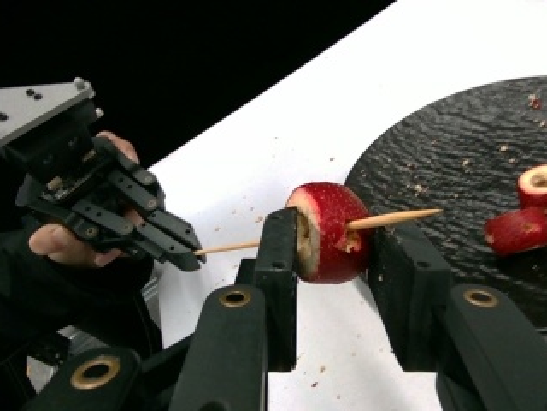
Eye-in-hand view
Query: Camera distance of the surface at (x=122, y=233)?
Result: 23.2 cm
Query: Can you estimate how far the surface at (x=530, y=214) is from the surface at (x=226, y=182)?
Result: 32.0 cm
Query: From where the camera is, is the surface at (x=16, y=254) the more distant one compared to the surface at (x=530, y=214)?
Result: Yes
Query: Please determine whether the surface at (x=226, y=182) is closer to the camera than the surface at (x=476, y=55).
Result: No
